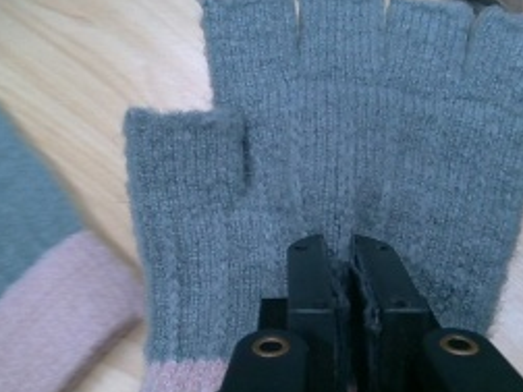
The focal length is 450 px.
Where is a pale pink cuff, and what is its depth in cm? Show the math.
Position in the image: (71, 308)
Edge pixels: (6, 290), (86, 366)
Span in the image = √((86 - 6)² + (366 - 290)²) = 110 px
Actual span ≈ 5.1 cm
Distance from the camera = focal length × actual span / span in the image = 450 × 5.1 / 110 = 20.9 cm
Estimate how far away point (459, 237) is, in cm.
10.6
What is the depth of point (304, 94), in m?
0.10
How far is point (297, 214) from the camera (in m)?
0.10
